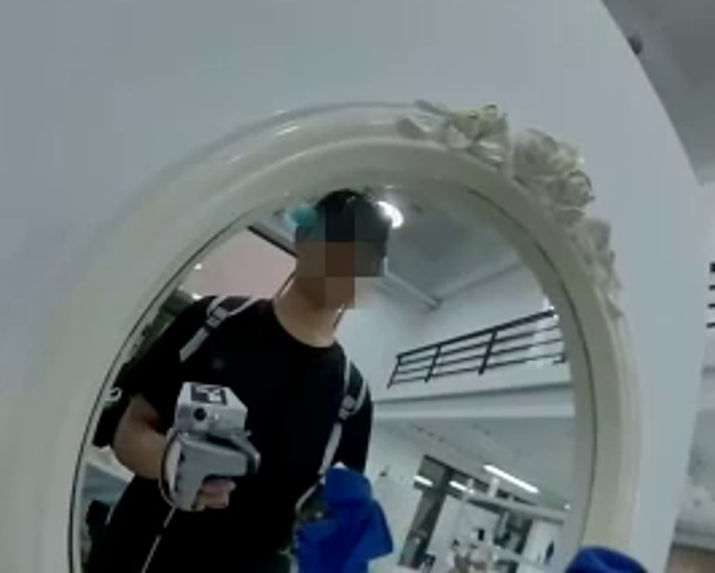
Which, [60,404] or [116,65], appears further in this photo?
[116,65]

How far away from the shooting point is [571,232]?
38.3cm

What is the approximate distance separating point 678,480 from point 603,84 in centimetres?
65.7

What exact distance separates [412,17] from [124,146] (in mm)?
312

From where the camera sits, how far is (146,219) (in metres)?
0.240

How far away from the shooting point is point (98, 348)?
0.218 meters

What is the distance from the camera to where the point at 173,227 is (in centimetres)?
24.5

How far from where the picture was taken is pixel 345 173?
0.321m

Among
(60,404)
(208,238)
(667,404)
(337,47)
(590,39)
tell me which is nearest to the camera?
(60,404)

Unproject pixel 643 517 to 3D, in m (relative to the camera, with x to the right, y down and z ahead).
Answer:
(0.369, 0.285, 0.382)

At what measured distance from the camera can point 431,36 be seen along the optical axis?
40.9cm

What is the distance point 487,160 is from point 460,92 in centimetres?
9.1

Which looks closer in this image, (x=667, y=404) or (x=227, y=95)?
(x=227, y=95)

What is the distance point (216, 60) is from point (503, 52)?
1.132 feet

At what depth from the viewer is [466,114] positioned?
13.68 inches

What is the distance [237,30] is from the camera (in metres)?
0.316

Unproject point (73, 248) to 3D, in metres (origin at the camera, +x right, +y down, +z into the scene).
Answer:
(-0.166, -0.029, 0.225)

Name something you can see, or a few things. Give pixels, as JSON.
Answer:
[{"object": "mirror", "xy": [243, 509]}]
